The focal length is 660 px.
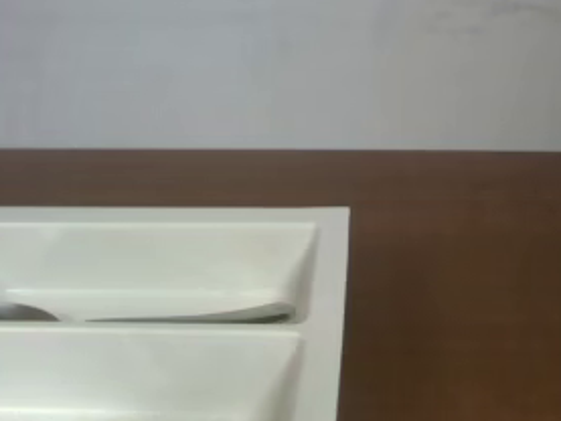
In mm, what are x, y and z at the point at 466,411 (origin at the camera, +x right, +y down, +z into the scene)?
(95, 103, 324)

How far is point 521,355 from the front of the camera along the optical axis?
0.357 meters

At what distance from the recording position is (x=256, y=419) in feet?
1.079

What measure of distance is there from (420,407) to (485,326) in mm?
79

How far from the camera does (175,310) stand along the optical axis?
42.1 cm

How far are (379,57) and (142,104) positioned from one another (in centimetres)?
22.4

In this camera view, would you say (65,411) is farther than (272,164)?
No

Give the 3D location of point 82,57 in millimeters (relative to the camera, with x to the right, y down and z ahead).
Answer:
(-177, -138, 620)

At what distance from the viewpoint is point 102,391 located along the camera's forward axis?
1.124 feet

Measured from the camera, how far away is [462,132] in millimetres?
600

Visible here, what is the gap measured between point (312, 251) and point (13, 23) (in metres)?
0.389

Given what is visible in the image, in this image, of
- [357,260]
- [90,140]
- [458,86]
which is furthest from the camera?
[90,140]

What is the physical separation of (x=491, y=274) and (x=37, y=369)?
27.8 cm

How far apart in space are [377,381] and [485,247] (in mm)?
158

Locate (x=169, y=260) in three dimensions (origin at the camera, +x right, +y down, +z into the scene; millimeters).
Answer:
(-68, 31, 422)

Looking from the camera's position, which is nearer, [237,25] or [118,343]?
[118,343]

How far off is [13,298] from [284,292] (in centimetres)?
17.5

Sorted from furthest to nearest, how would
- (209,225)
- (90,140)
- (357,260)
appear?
1. (90,140)
2. (357,260)
3. (209,225)

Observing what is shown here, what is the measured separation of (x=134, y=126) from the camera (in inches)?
25.33

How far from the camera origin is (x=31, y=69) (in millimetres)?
632

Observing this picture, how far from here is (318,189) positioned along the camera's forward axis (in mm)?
551

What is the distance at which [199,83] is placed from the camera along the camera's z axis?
61.6 centimetres

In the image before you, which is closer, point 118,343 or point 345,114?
point 118,343
